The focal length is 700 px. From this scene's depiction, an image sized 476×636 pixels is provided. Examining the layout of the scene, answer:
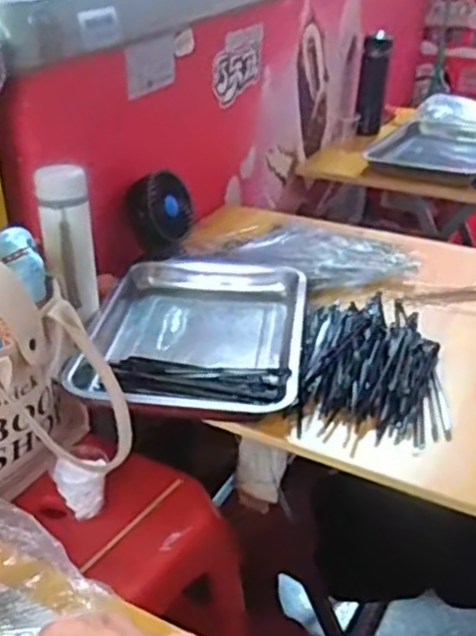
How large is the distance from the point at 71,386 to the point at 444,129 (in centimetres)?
129.7

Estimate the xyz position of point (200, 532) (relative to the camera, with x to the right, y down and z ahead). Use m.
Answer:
(-0.044, 0.258, 0.815)

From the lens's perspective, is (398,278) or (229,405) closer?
(229,405)

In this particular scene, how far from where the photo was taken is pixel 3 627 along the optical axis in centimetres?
58.2

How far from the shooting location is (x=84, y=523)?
76.9cm

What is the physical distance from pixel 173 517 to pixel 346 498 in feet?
0.952

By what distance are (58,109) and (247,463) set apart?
53.6 cm

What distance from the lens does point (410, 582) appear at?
95.2 cm

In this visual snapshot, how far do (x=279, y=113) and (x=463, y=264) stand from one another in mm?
592

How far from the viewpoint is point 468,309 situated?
102.0cm

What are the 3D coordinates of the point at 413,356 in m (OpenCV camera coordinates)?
(0.215, 0.050, 0.883)

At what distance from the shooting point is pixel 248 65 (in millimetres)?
1344

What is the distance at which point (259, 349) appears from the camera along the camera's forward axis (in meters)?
0.947

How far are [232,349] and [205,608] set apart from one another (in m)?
0.392

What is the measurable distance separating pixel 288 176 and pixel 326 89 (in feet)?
0.755

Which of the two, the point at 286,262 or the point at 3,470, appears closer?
the point at 3,470

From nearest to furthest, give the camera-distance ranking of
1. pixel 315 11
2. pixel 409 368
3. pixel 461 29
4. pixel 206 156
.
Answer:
pixel 409 368
pixel 206 156
pixel 315 11
pixel 461 29

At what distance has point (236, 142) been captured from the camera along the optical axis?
1398 millimetres

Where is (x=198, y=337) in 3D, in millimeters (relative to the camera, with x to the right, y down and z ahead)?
(-55, 28, 976)

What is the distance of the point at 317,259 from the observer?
3.536 ft

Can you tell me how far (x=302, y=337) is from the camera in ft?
2.939

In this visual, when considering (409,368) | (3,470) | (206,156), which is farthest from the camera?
(206,156)

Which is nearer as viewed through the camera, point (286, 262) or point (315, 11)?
point (286, 262)
